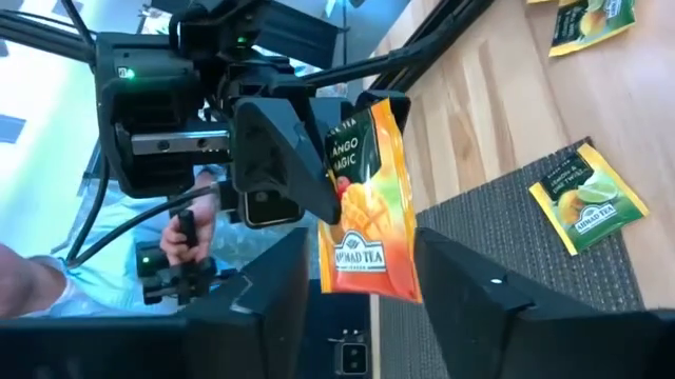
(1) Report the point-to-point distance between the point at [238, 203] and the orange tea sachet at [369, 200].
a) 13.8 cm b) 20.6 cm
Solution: a
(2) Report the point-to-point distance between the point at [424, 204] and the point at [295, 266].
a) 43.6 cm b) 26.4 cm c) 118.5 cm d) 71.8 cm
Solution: a
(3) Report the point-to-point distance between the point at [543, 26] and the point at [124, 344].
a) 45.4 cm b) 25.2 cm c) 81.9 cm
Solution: a
